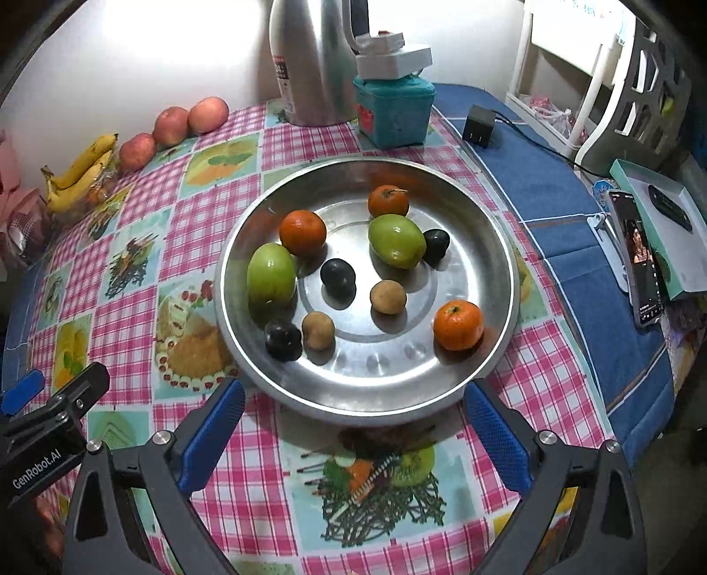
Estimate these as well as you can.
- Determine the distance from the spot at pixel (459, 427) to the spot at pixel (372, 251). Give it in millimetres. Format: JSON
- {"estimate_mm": 155}
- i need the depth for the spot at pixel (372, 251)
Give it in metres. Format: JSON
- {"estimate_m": 0.229}
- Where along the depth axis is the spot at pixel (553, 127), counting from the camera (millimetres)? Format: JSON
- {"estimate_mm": 329}
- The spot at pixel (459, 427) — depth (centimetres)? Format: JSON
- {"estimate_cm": 15.7}
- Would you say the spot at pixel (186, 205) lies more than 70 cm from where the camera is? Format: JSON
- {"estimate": false}
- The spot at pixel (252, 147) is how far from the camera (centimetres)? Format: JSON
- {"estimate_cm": 30.9}
